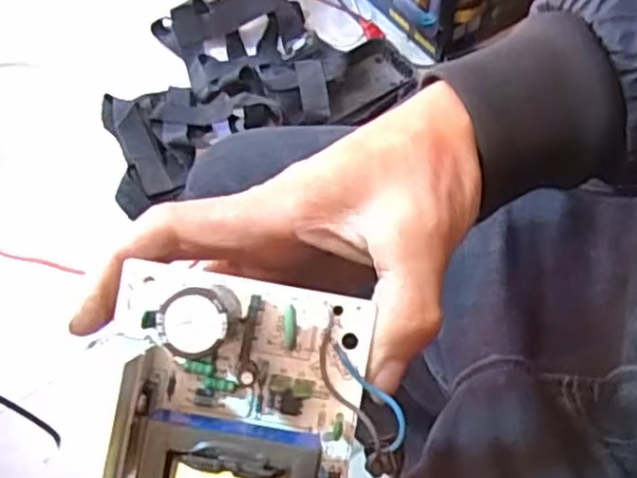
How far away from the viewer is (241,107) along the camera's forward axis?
0.980 metres

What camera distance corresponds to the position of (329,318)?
25.4 centimetres

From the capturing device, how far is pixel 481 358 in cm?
37.8

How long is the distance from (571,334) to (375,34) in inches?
30.86

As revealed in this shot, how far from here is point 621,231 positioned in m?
0.416

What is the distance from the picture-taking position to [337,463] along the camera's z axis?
9.93 inches

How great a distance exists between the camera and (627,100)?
1.013ft

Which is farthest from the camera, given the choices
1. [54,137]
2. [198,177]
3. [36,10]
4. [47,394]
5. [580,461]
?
[36,10]

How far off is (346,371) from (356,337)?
0.040 feet

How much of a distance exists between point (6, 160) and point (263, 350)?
0.856 meters

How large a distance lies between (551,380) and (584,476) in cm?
5.3

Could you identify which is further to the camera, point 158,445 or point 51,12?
point 51,12

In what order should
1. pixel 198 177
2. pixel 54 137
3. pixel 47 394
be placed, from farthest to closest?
pixel 54 137, pixel 47 394, pixel 198 177

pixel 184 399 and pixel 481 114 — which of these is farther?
pixel 481 114

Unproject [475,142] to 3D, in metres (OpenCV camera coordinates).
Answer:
(0.063, -0.039, 0.290)

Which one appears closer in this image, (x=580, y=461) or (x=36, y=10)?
(x=580, y=461)

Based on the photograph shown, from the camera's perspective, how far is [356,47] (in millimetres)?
1088

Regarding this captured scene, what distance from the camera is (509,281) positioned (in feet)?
1.323

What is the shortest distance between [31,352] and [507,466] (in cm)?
70.7

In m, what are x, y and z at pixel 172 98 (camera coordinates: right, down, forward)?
(-0.204, -0.196, 1.010)

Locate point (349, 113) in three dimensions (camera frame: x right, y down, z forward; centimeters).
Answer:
(4.3, -17.4, 100.2)

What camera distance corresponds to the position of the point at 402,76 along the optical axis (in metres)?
1.052

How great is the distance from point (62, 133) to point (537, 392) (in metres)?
0.837
